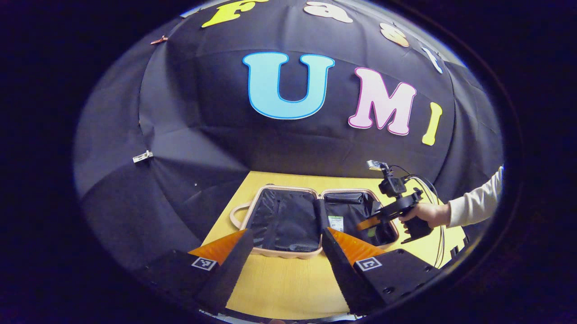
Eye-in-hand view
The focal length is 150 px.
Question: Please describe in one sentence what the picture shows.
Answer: A fisheye view shows an open case on a light wooden table, with gripper fingers in the foreground, a person's hand holding a black device at the right, and colourful letters on a dark cloth backdrop.

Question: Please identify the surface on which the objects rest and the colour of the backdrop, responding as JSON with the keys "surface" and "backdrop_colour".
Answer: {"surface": "light wooden table", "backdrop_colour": "black"}

Question: Compute the depth of pixel [304, 113] in camera coordinates.
Answer: 48.9 centimetres

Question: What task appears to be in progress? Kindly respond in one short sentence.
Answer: Hand-held grippers appear to be used to handle a small case or its contents.

Question: Can you tell how far the open suitcase at [288, 220] is from the camera?
Answer: 41.8 centimetres

